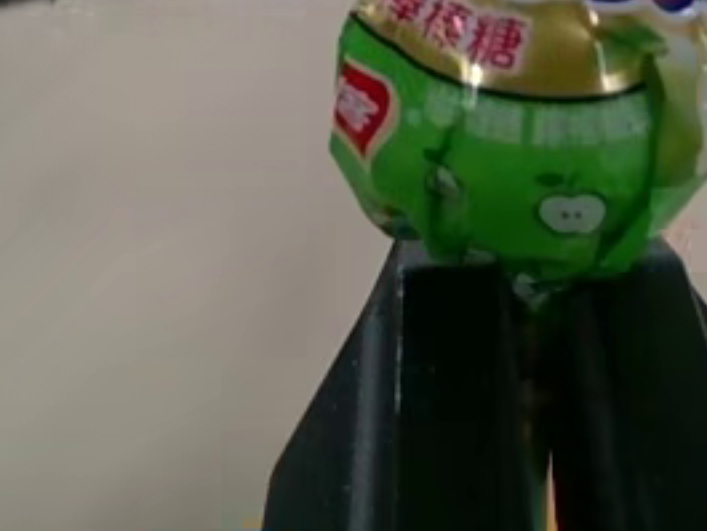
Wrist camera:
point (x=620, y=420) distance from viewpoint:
6.5 cm
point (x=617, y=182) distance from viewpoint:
6.9 cm
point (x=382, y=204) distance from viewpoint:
8.0 cm
